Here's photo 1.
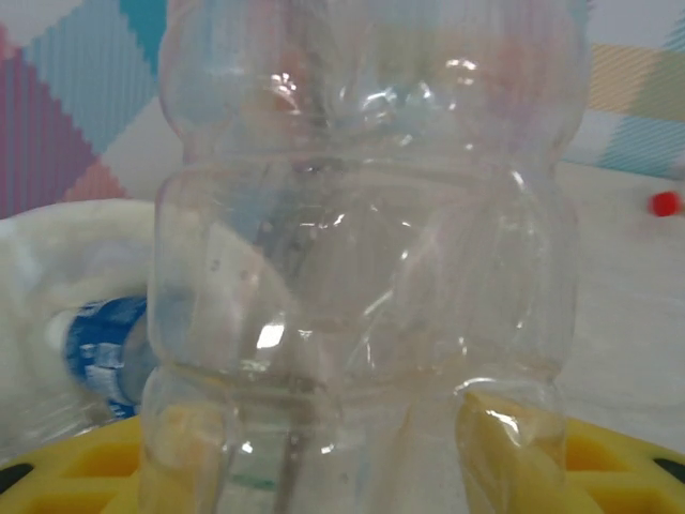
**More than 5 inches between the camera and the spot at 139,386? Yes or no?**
Yes.

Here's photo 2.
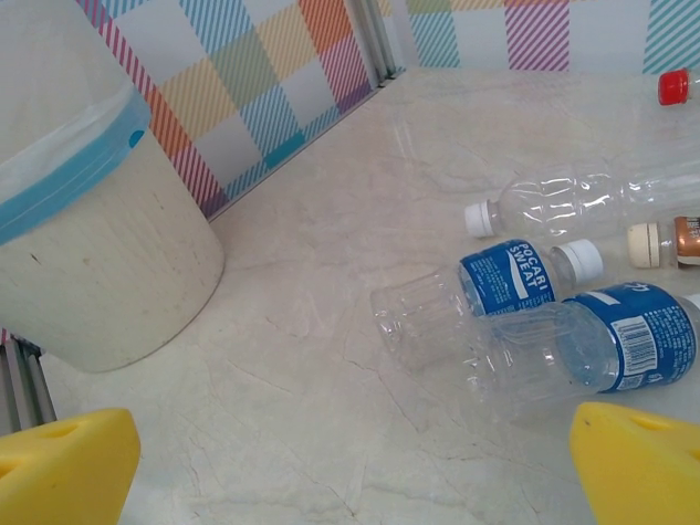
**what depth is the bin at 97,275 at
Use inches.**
15 inches.

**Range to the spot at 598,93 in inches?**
20 inches.

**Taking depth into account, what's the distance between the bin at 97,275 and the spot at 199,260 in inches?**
4 inches.

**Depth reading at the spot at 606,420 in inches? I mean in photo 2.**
3 inches.

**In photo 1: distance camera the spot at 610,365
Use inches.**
18 inches.

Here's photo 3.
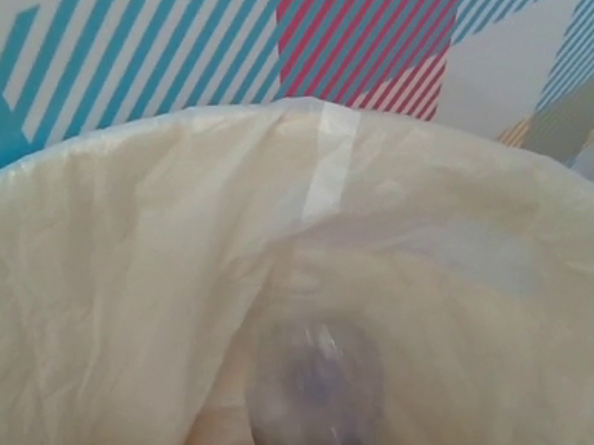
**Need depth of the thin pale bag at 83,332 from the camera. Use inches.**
8 inches.

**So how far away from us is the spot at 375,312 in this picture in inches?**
9 inches.

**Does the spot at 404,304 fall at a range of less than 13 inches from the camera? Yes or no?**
Yes.

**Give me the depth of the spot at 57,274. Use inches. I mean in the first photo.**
10 inches.

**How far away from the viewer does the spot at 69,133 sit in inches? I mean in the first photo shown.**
12 inches.

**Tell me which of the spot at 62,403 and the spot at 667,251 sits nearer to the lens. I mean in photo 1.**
The spot at 62,403.

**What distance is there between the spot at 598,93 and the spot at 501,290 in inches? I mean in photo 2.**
14 inches.

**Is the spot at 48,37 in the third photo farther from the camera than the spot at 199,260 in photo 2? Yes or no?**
No.

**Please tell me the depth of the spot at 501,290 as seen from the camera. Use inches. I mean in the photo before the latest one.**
11 inches.

